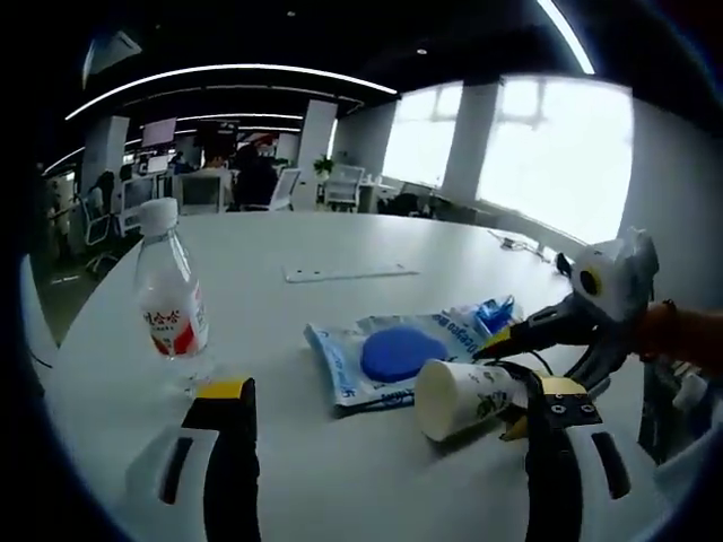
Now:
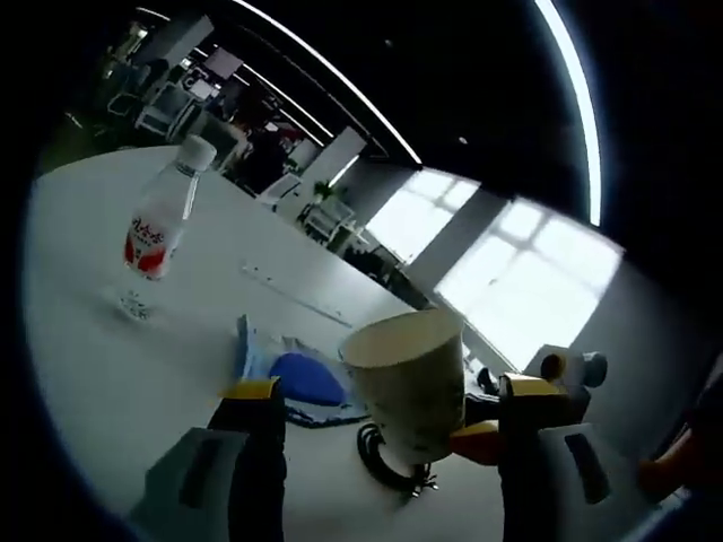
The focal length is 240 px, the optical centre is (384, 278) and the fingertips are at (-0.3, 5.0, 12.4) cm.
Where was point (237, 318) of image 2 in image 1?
[304, 332]
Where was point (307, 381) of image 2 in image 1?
[401, 354]
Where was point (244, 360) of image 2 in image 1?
[329, 370]
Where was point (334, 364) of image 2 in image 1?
[421, 320]
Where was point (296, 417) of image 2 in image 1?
[405, 399]
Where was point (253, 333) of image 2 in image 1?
[326, 337]
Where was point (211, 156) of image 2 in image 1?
[173, 208]
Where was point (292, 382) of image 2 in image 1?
[387, 364]
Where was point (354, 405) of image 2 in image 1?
[459, 355]
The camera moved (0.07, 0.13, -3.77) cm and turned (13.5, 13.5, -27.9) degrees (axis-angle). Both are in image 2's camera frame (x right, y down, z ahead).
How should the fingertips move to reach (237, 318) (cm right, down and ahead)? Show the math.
Match in image 1: (304, 332)
Lens distortion: too large to triangulate
Depth: about 25.8 cm
Right of the camera: about -18.5 cm
Down from the camera: about 5.1 cm
Offset = (right, down, depth) - fingertips = (-18.5, 5.1, 25.8) - (-0.3, 5.0, 12.4) = (-18.2, 0.1, 13.4) cm
Would the fingertips close on that exact spot? no
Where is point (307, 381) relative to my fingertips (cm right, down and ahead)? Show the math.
Match in image 1: (401, 354)
Lens distortion: too large to triangulate
Depth: about 27.2 cm
Right of the camera: about -9.7 cm
Down from the camera: about 12.9 cm
Offset = (right, down, depth) - fingertips = (-9.7, 12.9, 27.2) - (-0.3, 5.0, 12.4) = (-9.4, 7.9, 14.8) cm
Would the fingertips close on that exact spot? no
